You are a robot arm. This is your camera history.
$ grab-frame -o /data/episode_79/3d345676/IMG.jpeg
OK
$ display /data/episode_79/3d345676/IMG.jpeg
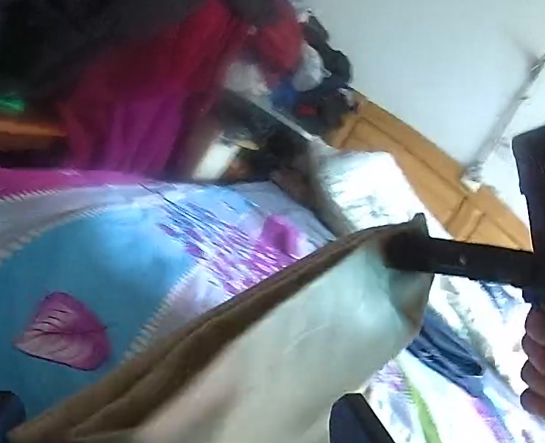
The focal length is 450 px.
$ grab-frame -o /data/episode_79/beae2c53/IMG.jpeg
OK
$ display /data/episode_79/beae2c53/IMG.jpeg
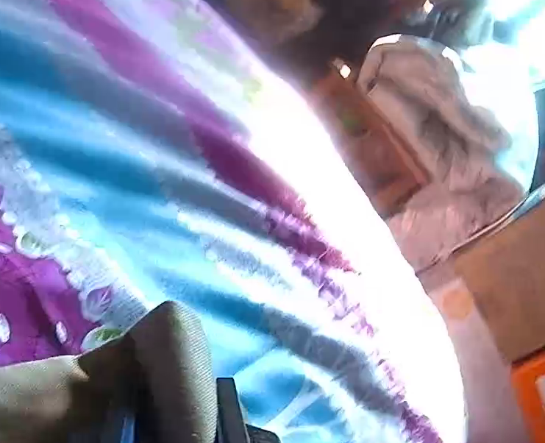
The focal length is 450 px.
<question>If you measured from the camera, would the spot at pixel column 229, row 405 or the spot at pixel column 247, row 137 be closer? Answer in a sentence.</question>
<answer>In this photo, of the spot at pixel column 229, row 405 and the spot at pixel column 247, row 137, the one closer to the camera is the spot at pixel column 229, row 405.</answer>
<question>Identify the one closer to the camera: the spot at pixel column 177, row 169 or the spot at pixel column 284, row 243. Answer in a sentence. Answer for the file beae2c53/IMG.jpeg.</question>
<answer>Depth-wise, of the spot at pixel column 177, row 169 and the spot at pixel column 284, row 243, the nearer is the spot at pixel column 177, row 169.</answer>
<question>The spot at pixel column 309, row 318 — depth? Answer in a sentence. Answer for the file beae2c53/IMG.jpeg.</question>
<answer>The spot at pixel column 309, row 318 lies at roughly 25 centimetres from the camera.</answer>
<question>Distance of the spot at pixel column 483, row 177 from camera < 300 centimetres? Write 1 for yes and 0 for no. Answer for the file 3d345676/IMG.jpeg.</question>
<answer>1</answer>
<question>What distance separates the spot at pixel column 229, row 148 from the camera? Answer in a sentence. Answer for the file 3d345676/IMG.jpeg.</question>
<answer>Relative to the camera, the spot at pixel column 229, row 148 sits at a depth of 133 centimetres.</answer>
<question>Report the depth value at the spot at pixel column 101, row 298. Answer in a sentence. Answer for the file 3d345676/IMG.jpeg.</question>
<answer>The camera sees the spot at pixel column 101, row 298 at a depth of 21 centimetres.</answer>
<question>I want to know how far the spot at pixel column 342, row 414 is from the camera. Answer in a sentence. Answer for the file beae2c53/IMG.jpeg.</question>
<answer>The z-distance from the camera to the spot at pixel column 342, row 414 is 23 centimetres.</answer>
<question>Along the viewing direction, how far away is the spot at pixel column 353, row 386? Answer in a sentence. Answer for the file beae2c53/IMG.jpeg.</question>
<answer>The camera sees the spot at pixel column 353, row 386 at a depth of 25 centimetres.</answer>
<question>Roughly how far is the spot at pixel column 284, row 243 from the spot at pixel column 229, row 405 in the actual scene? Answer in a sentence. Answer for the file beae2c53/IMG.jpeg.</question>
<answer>The vector from the spot at pixel column 284, row 243 to the spot at pixel column 229, row 405 has a length of 18 centimetres.</answer>
